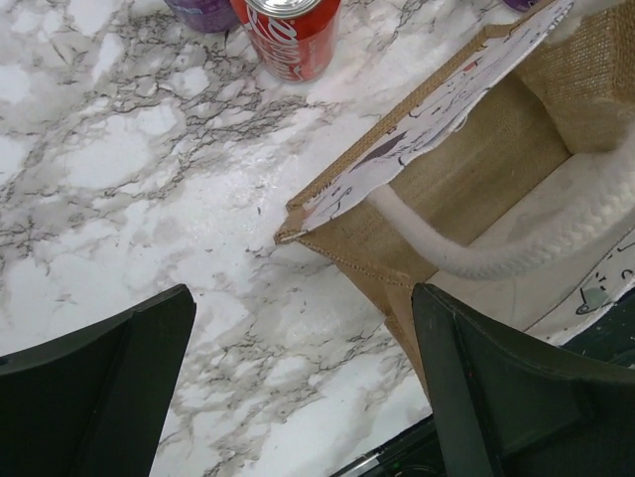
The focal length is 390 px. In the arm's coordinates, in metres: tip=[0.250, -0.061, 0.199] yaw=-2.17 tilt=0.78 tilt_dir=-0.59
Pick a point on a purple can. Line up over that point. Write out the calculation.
Purple can: at (203, 15)
Where the gripper would land: (311, 244)
Gap right in the image ≈ -0.075 m
Gap up in the image ≈ 0.168 m
Image right, in the arm's axes = (cos(yaw), sin(yaw)) = (cos(-2.17), sin(-2.17)) = (-0.564, -0.826)
Image up, in the arm's axes = (-sin(yaw), cos(yaw)) = (0.826, -0.564)
Move = gap right × image right + gap up × image up = -0.075 × (-0.564, -0.826) + 0.168 × (0.826, -0.564) = (0.181, -0.033) m
Goal = tip + move = (0.250, -0.061) + (0.181, -0.033) = (0.431, -0.094) m
Distance to move = √(0.181² + (-0.033)²) = 0.184 m
Already lined up (within 0.02 m)? 0.184 ≥ 0.02, so no
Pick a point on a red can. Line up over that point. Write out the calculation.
Red can: at (292, 34)
Where the gripper would land: (311, 244)
Gap right in the image ≈ -0.008 m
Gap up in the image ≈ 0.128 m
Image right, in the arm's axes = (cos(yaw), sin(yaw)) = (cos(-2.17), sin(-2.17)) = (-0.564, -0.826)
Image up, in the arm's axes = (-sin(yaw), cos(yaw)) = (0.826, -0.564)
Move = gap right × image right + gap up × image up = -0.008 × (-0.564, -0.826) + 0.128 × (0.826, -0.564) = (0.110, -0.066) m
Goal = tip + move = (0.250, -0.061) + (0.110, -0.066) = (0.360, -0.127) m
Distance to move = √(0.110² + (-0.066)²) = 0.128 m
Already lined up (within 0.02 m)? 0.128 ≥ 0.02, so no
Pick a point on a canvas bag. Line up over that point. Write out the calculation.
Canvas bag: at (477, 164)
Where the gripper would land: (311, 244)
Gap right in the image ≈ 0.138 m
Gap up in the image ≈ 0.067 m
Image right, in the arm's axes = (cos(yaw), sin(yaw)) = (cos(-2.17), sin(-2.17)) = (-0.564, -0.826)
Image up, in the arm's axes = (-sin(yaw), cos(yaw)) = (0.826, -0.564)
Move = gap right × image right + gap up × image up = 0.138 × (-0.564, -0.826) + 0.067 × (0.826, -0.564) = (-0.022, -0.152) m
Goal = tip + move = (0.250, -0.061) + (-0.022, -0.152) = (0.228, -0.213) m
Distance to move = √((-0.022)² + (-0.152)²) = 0.154 m
Already lined up (within 0.02 m)? 0.154 ≥ 0.02, so no
